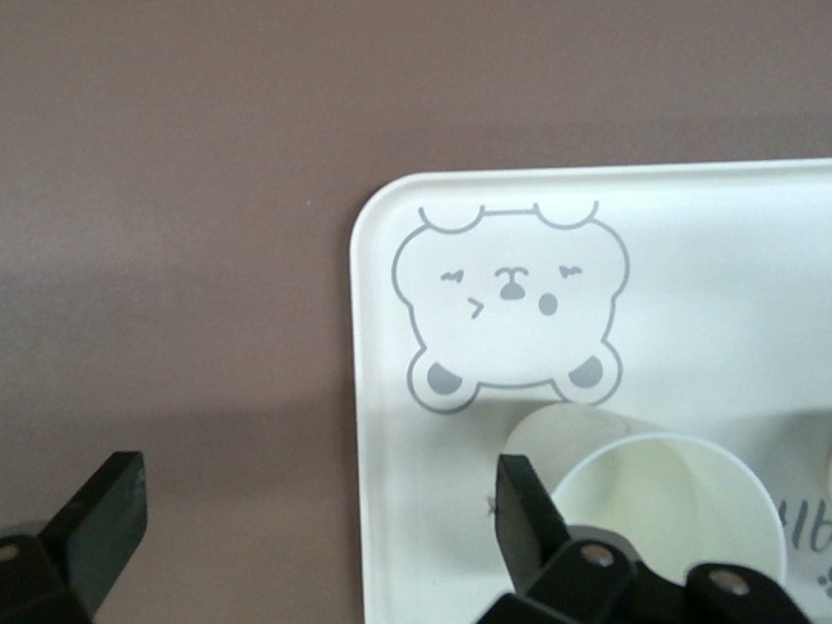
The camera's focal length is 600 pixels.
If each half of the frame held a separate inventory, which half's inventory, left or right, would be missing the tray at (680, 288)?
left

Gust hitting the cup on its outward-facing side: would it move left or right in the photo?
left

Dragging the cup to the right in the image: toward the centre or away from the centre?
away from the centre

